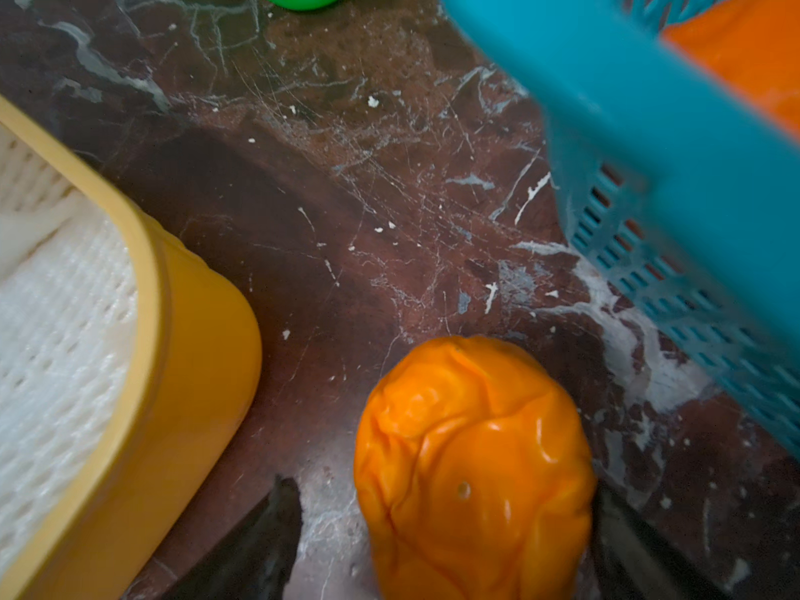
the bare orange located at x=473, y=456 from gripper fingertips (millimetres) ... 23
